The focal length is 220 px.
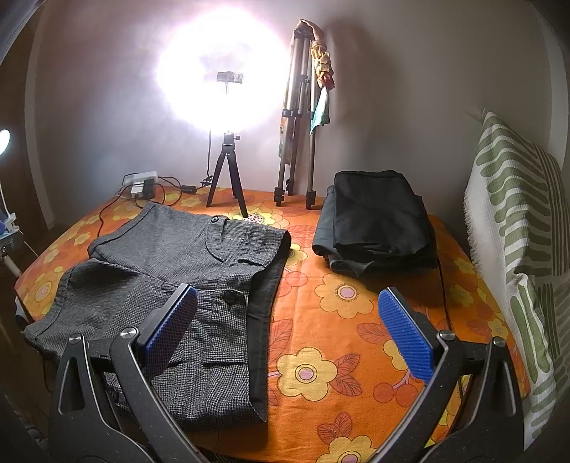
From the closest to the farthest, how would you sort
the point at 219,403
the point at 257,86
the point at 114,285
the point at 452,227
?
the point at 219,403 < the point at 114,285 < the point at 257,86 < the point at 452,227

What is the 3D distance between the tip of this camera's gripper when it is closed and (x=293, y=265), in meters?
0.271

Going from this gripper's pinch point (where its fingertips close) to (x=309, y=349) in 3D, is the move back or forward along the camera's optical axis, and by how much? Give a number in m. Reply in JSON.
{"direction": "forward", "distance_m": 0.124}

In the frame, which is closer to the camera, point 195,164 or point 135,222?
point 135,222

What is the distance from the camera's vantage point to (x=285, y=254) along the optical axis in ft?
1.368

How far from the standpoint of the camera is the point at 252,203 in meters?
0.607

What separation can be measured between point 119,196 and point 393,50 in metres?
1.027

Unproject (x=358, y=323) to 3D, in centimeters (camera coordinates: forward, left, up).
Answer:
(28.8, -10.9, -14.6)

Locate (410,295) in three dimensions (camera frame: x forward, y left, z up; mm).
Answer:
(332, -223, -127)

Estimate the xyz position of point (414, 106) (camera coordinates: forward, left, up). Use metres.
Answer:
(0.481, -0.367, 0.335)

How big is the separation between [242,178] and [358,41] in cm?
54.6

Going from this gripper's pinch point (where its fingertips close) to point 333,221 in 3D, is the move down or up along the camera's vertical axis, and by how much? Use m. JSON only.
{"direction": "up", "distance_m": 0.042}

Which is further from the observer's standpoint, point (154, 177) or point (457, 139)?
point (154, 177)

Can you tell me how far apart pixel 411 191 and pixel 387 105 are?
0.888ft

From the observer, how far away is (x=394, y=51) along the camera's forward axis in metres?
0.408

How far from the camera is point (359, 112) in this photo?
52.8 cm

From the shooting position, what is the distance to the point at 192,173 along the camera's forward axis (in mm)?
683

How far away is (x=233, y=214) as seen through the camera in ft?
1.794

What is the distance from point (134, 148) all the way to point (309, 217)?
69.6 centimetres

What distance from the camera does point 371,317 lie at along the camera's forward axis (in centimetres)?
29.7

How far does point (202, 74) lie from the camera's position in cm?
50.3

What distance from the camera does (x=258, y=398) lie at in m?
0.186

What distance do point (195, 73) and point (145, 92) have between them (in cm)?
21.7

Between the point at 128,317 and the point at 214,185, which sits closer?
the point at 128,317

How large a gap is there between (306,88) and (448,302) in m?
0.561

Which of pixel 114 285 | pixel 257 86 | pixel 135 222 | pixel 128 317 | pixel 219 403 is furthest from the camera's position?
pixel 257 86

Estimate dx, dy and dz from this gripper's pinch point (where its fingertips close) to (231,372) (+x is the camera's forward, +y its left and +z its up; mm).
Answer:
(74, 61, -131)
